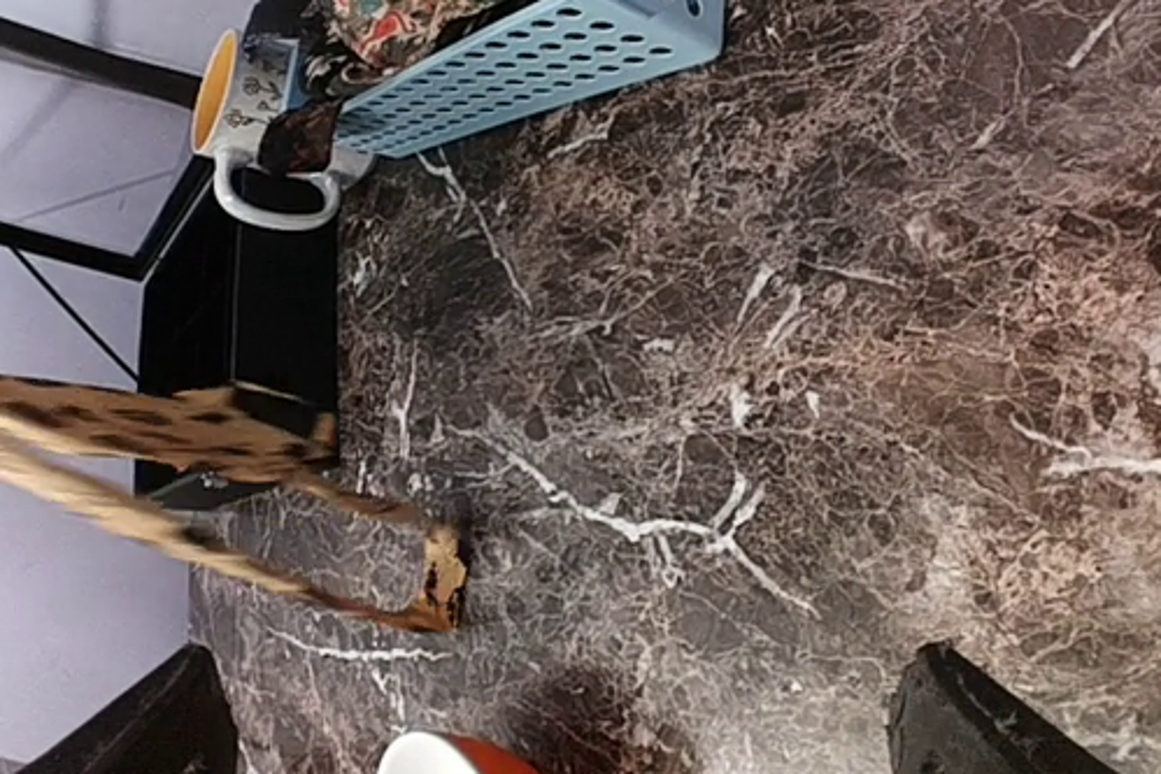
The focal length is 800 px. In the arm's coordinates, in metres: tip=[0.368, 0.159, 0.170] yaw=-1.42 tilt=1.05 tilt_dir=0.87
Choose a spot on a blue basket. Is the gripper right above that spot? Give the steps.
Blue basket: pixel (636, 17)
Where the gripper would land: (989, 577)
Offset right in the picture ≈ -0.082 m
Offset up in the picture ≈ 0.193 m
Picture right, in the arm's axes = (cos(yaw), sin(yaw)) = (cos(-1.42), sin(-1.42)) = (0.150, -0.989)
Picture up, in the arm's axes = (-sin(yaw), cos(yaw)) = (0.989, 0.150)
Move = offset right × picture right + offset up × picture up = -0.082 × (0.150, -0.989) + 0.193 × (0.989, 0.150) = (0.179, 0.110) m
New position = tip + move = (0.368, 0.159) + (0.179, 0.110) = (0.547, 0.269) m
Distance to move = √(0.179² + 0.110²) = 0.210 m
Lined up (within 0.02 m)? 0.210 ≥ 0.02, so no
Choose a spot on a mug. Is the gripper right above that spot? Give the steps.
Mug: pixel (243, 89)
Where the gripper would land: (989, 577)
Offset right in the picture ≈ -0.355 m
Offset up in the picture ≈ 0.270 m
Picture right, in the arm's axes = (cos(yaw), sin(yaw)) = (cos(-1.42), sin(-1.42)) = (0.150, -0.989)
Picture up, in the arm's axes = (-sin(yaw), cos(yaw)) = (0.989, 0.150)
Move = offset right × picture right + offset up × picture up = -0.355 × (0.150, -0.989) + 0.270 × (0.989, 0.150) = (0.214, 0.392) m
New position = tip + move = (0.368, 0.159) + (0.214, 0.392) = (0.582, 0.551) m
Distance to move = √(0.214² + 0.392²) = 0.447 m
Lined up (within 0.02 m)? 0.447 ≥ 0.02, so no
